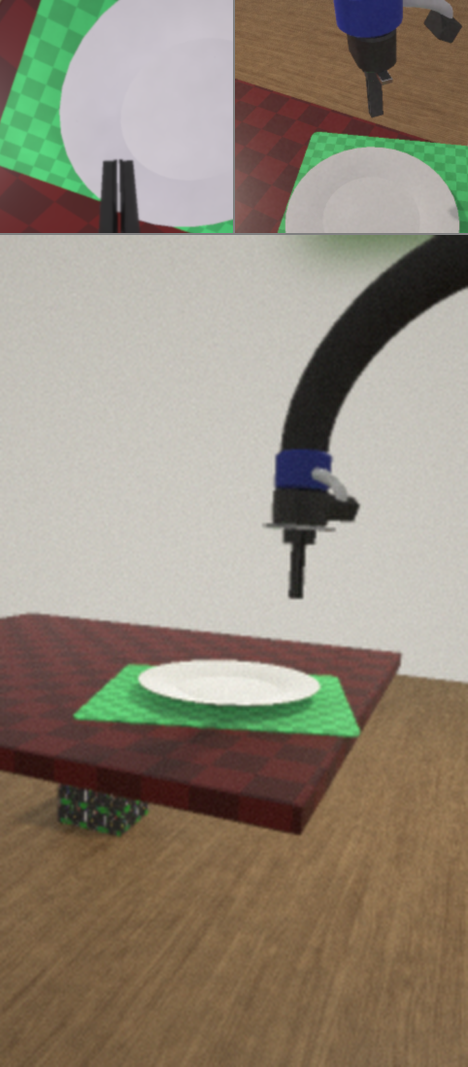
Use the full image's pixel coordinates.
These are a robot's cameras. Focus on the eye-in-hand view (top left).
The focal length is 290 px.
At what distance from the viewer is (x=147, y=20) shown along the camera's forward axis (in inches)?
8.17

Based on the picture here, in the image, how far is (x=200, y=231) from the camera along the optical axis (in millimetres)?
316

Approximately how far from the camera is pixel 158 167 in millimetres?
273

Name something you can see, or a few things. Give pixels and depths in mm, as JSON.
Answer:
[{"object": "plate", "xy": [207, 91], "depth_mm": 240}]

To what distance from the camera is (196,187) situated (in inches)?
11.05

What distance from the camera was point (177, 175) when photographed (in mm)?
277

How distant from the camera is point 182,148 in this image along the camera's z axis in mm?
264

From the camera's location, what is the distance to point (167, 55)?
22.7 centimetres

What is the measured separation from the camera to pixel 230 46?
0.736 ft
